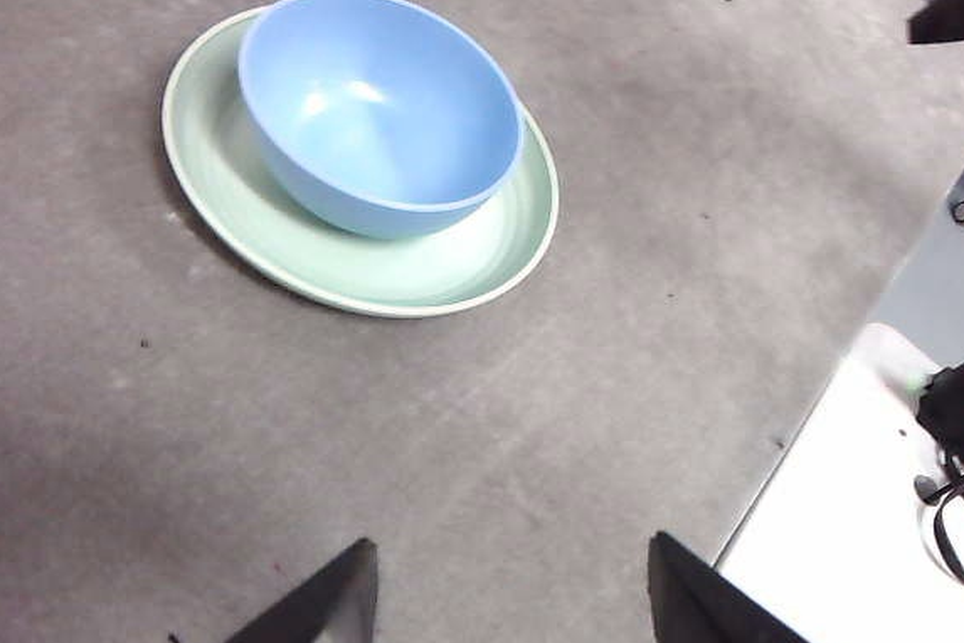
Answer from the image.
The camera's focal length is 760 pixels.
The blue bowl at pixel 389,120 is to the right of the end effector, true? No.
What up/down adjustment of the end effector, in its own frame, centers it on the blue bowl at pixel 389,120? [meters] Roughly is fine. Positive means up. 0.05
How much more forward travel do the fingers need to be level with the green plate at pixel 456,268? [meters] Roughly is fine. 0.29
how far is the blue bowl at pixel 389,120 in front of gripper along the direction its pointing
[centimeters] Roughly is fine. 35
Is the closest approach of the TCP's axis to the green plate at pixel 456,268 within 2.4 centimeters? No.
